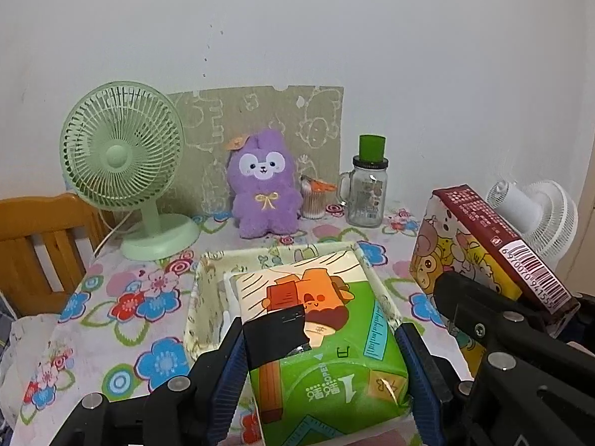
Suppose a person claims the purple plush toy located at <261, 167> is closer to the lens than the green desk fan located at <122, 140>. Is that person right or wrong? Return JSON.
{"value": "wrong"}
If this picture were rotated 180 degrees, would the green lid located at <370, 144> end up to the left or right of the purple plush toy located at <261, 167>? Return JSON.
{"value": "left"}
If you cut the photo in half but wanted to keep the green desk fan located at <122, 140>, which half would you throw away, right or left? Return JSON.
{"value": "right"}
With pixel x increasing to the right, is the image centre's x minus the green desk fan located at <122, 140>'s x-coordinate positive or negative? Return JSON.
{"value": "positive"}
If a torch held at the camera lights two identical objects, which ends up lit more weakly, the green desk fan located at <122, 140> or the green lid located at <370, 144>? Return JSON.
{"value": "the green lid"}
After rotating the frame by 180°, which direction from the purple plush toy located at <261, 167>, right or left, would you look to find the green lid located at <370, 144>? Return JSON.
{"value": "left"}
